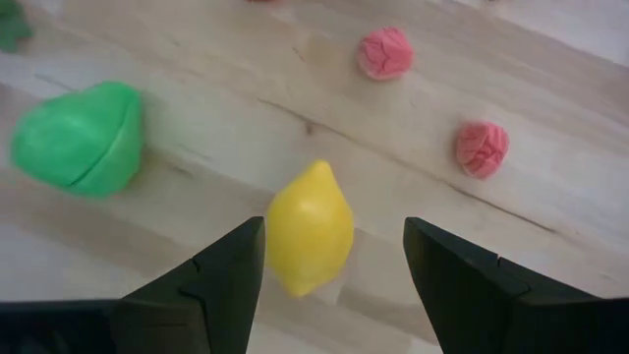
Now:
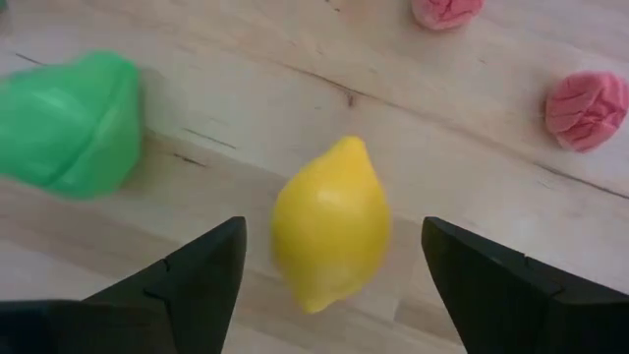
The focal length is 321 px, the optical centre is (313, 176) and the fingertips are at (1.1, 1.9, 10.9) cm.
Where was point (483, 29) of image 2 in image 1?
[413, 81]
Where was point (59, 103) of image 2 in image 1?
[80, 124]
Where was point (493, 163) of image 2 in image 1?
[418, 184]
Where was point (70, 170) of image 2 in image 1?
[87, 176]
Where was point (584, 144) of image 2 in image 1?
[479, 173]
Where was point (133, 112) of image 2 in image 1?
[136, 132]
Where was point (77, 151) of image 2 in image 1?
[93, 163]
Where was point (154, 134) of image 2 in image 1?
[152, 147]
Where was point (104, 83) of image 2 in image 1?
[115, 109]
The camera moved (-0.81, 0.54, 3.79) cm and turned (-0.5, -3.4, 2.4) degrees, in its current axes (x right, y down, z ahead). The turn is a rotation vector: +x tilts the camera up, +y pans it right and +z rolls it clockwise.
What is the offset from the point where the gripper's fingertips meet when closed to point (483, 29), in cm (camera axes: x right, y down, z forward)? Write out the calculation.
Match in image 1: (413, 81)
Lens distortion: small
Without the rotation = (413, 81) rotated by (0.5, 3.4, -2.4) degrees = (430, 71)
Disparity in x = 430 - 483 = -53 px
Pixels from centre = 430 - 313 = 117 px
Depth = (focal length * move right - pixels from centre * move ahead) / disparity = (321 * (-0.81) - 117 * 3.79) / (-53) = (-260.01 - 443.43) / (-53) = -703.44 / (-53) = 13.3 cm
Right of the camera = (x - centre x) * depth / focal length = (483 - 313) * 13.3 / 321 = 7.0 cm
Down from the camera = (y - centre y) * depth / focal length = (29 - 176) * 13.3 / 321 = -6.1 cm
Offset = (right, down, depth) - fingertips = (7.0, -6.1, 13.3) - (1.1, 1.9, 10.9) = (5.9, -8.0, 2.4) cm
If I closed now, would that point be between the fingertips? no
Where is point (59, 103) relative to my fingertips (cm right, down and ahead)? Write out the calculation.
Match in image 1: (80, 124)
Lens distortion: small
Without the rotation = (80, 124) rotated by (0.5, 3.4, -2.4) degrees = (106, 132)
Disparity in x = 106 - 59 = 47 px
Pixels from centre = 106 - 313 = -207 px
Depth = (focal length * move right - pixels from centre * move ahead) / disparity = (321 * (-0.81) - (-207) * 3.79) / 47 = (-260.01 - (-784.53)) / 47 = 524.52 / 47 = 11.2 cm
Right of the camera = (x - centre x) * depth / focal length = (59 - 313) * 11.2 / 321 = -8.9 cm
Down from the camera = (y - centre y) * depth / focal length = (103 - 176) * 11.2 / 321 = -2.5 cm
Offset = (right, down, depth) - fingertips = (-8.9, -2.5, 11.2) - (1.1, 1.9, 10.9) = (-10.0, -4.4, 0.3) cm
If I closed now, would that point be between the fingertips? no
